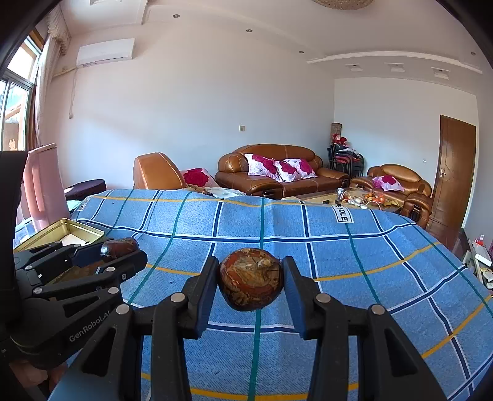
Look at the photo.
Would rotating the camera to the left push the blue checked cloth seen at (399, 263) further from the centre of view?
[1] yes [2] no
1
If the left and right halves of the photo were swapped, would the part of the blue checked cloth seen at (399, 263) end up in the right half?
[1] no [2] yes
1
